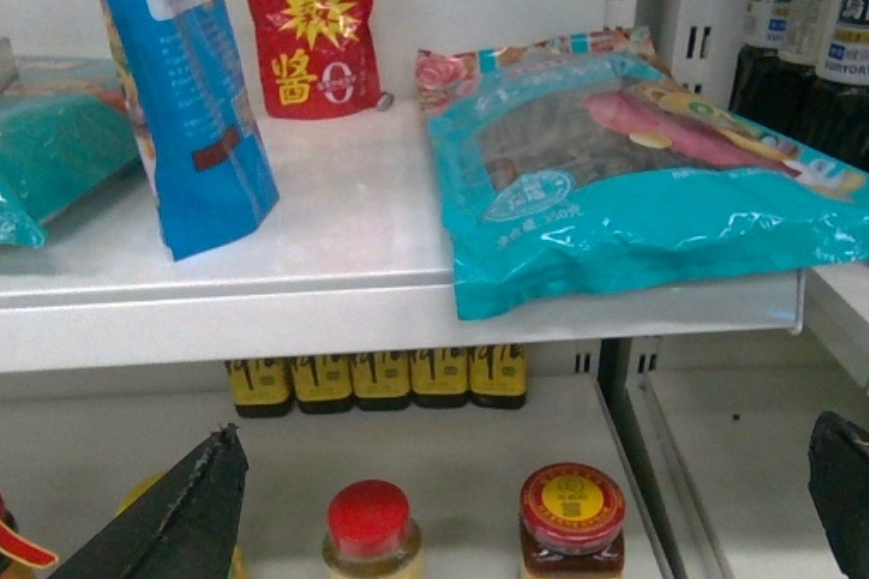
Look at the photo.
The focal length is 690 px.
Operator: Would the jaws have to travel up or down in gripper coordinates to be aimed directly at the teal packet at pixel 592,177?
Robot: Down
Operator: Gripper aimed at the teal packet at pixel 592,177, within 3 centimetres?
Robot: No
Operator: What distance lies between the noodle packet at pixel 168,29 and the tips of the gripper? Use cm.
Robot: 26.6 centimetres
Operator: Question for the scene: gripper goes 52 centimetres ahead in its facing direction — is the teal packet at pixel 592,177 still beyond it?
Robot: No
